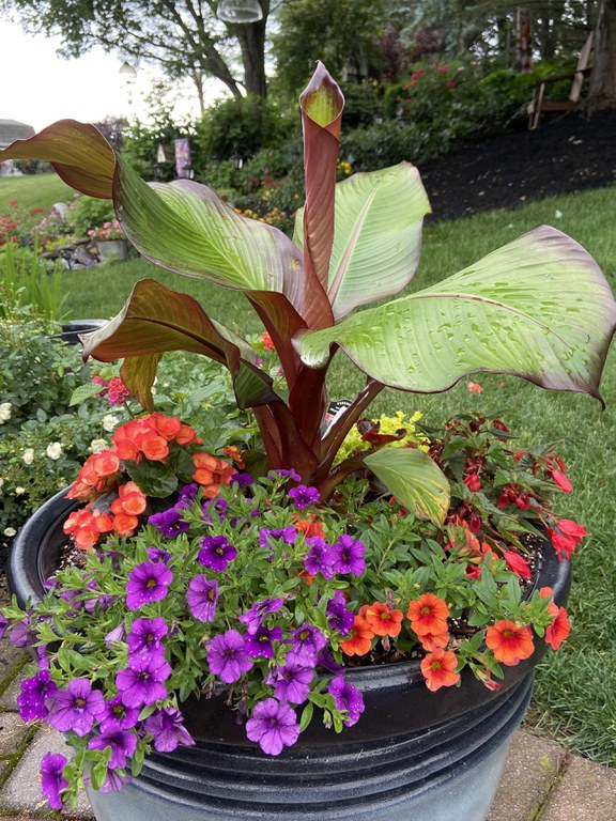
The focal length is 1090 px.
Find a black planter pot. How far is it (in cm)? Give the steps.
Pixel: (321, 767)
Edge pixels: (17, 595), (505, 758)
Apparent size = √((505 − 17)² + (758 − 595)²) = 515 px
Physical size ≈ 49.8 cm
Distance = focal length × physical size ÷ apparent size = 1090 × 49.8 ÷ 515 = 105.4 cm
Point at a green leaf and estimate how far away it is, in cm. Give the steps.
Pixel: (319, 168)
Edge pixels: (321, 63), (323, 290)
Apparent size = √((323 − 321)² + (290 − 63)²) = 227 px
Physical size ≈ 23.2 cm
Distance = focal length × physical size ÷ apparent size = 1090 × 23.2 ÷ 227 = 111.4 cm
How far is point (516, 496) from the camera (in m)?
1.217
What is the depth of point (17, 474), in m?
1.581
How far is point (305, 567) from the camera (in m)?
1.071
